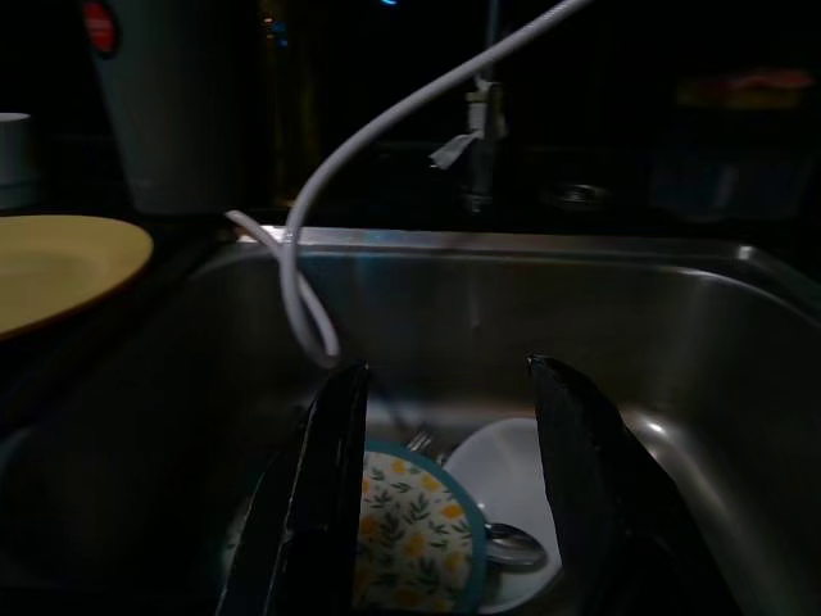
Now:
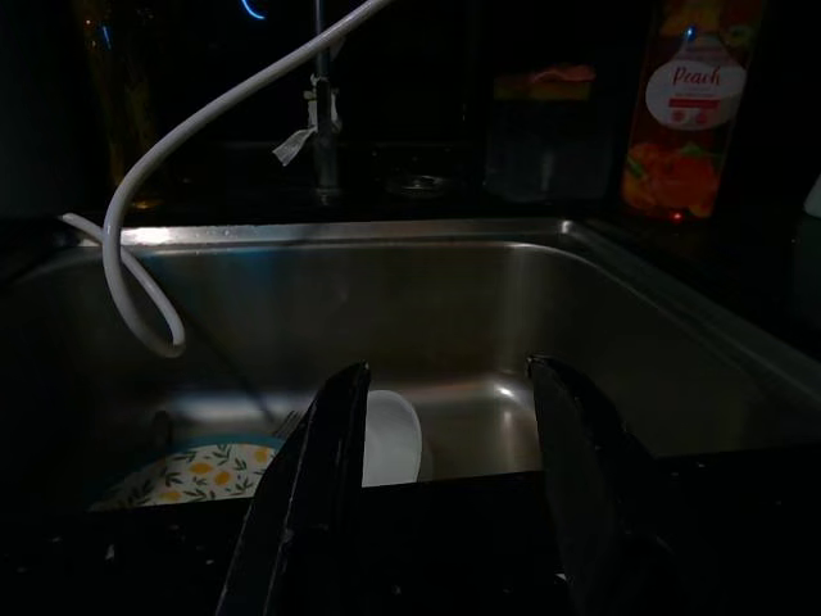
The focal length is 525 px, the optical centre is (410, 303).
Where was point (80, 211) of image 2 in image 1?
[243, 208]
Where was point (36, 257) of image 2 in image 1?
[204, 252]
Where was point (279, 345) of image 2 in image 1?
[417, 354]
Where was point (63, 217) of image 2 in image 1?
[228, 214]
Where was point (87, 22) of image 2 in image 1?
[267, 20]
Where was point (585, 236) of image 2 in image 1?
[770, 266]
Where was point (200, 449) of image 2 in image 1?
hidden
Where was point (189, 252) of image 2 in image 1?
[340, 254]
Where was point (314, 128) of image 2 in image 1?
[478, 133]
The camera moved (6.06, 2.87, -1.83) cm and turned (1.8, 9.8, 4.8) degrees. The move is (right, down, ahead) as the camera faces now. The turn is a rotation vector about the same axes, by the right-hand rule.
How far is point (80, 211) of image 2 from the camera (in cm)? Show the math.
Same point in image 1: (243, 208)
Lens distortion: small
With the camera's turn undone = (243, 208) rotated by (-1.8, -9.8, -4.8) degrees = (131, 238)
Disparity in x = 131 − 80 = 51 px
Pixels from centre = 131 − 410 = -279 px
Depth = (focal length × move right − pixels from centre × move ahead) / disparity = (525 × 6.06 − (-279) × (-1.83)) / 51 = (3181.5 − 510.57) / 51 = 2670.93 / 51 = 52.4 cm
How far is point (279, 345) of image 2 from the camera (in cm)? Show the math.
Same point in image 1: (417, 354)
Lens distortion: small
With the camera's turn undone = (417, 354) rotated by (-1.8, -9.8, -4.8) degrees = (332, 374)
Disparity in x = 332 − 279 = 53 px
Pixels from centre = 332 − 410 = -78 px
Depth = (focal length × move right − pixels from centre × move ahead) / disparity = (525 × 6.06 − (-78) × (-1.83)) / 53 = (3181.5 − 142.74) / 53 = 3038.76 / 53 = 57.3 cm
